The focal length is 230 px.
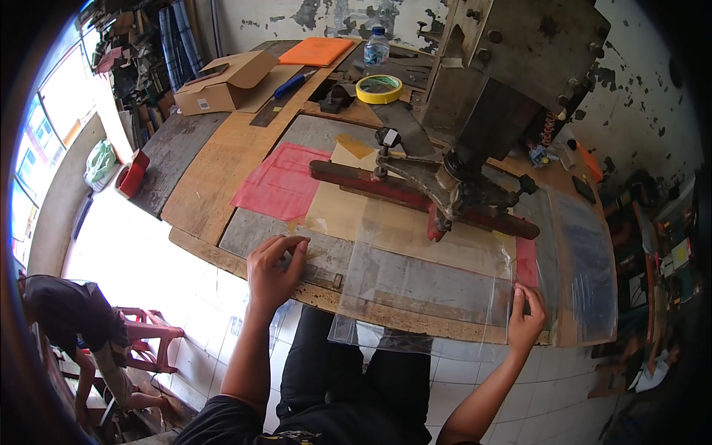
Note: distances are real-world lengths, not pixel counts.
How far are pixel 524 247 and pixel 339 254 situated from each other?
16.24 inches

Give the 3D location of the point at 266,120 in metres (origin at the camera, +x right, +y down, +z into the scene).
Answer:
(-0.259, -0.272, 0.537)

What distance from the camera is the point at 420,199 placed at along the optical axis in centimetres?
39.4

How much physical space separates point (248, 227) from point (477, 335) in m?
0.473

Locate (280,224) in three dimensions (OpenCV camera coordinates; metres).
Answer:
(-0.152, 0.007, 0.404)

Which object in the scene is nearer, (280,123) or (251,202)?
(251,202)

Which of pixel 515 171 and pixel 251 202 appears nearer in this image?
pixel 251 202

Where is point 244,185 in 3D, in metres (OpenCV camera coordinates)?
(-0.252, -0.075, 0.437)

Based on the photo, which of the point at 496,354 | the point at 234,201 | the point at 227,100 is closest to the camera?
the point at 496,354

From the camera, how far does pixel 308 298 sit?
356mm

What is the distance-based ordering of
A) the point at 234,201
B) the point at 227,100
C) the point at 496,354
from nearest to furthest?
the point at 496,354, the point at 234,201, the point at 227,100

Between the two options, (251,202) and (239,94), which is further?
(239,94)

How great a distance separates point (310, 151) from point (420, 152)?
0.251m

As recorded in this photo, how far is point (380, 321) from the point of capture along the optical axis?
0.349m

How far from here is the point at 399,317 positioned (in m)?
0.353

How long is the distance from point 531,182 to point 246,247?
0.513 m

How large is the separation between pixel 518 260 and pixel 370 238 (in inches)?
13.20

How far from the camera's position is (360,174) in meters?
0.395

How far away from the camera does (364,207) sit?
43.2cm

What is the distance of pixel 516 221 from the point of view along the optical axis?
38.1 cm

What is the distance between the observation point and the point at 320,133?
0.524m

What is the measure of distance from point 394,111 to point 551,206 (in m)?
0.527

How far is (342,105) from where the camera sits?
574 millimetres
